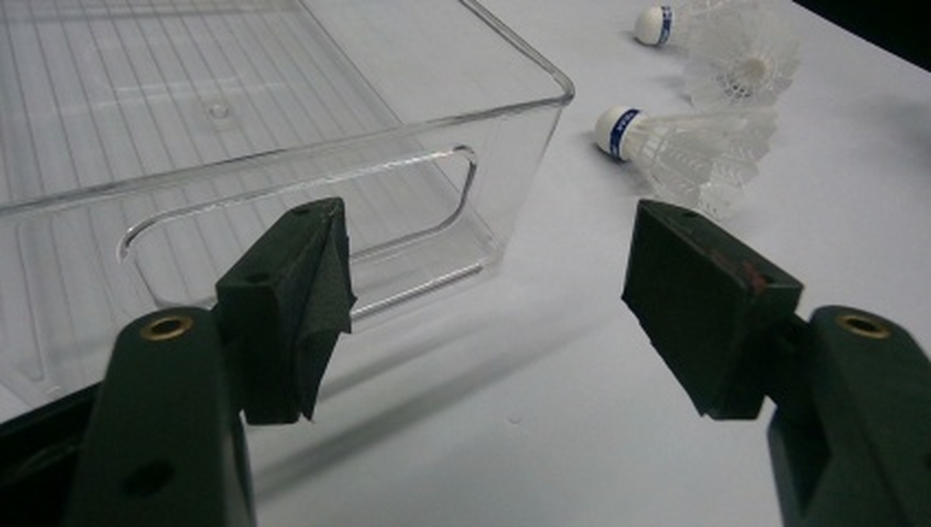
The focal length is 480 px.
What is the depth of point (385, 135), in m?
0.11
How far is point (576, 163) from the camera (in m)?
0.25
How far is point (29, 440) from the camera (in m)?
0.06
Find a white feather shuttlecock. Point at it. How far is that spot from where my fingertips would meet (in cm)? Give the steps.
Where the fingertips would meet: at (487, 243), depth ≈ 10.8 cm
White feather shuttlecock: at (741, 64), depth ≈ 33.7 cm
Ahead = object depth - fingertip depth = 33.7 - 10.8 = 22.9 cm
Right of the fingertips ≈ 19.1 cm
Down from the fingertips ≈ -13.7 cm
Distance = √(ahead² + right² + down²) = √(22.9² + 19.1² + (-13.7)²) = 32.8 cm
